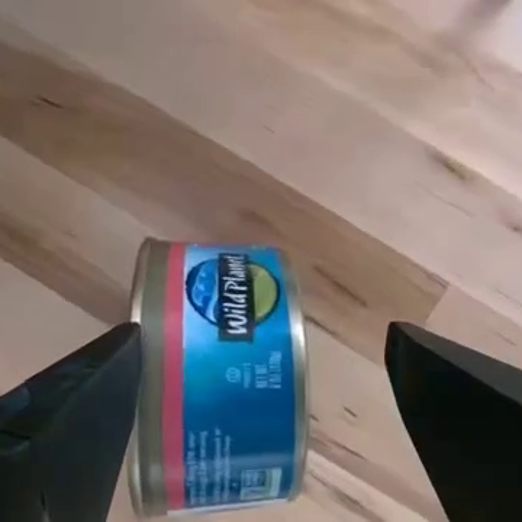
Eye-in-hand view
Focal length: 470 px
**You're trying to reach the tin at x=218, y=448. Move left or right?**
left

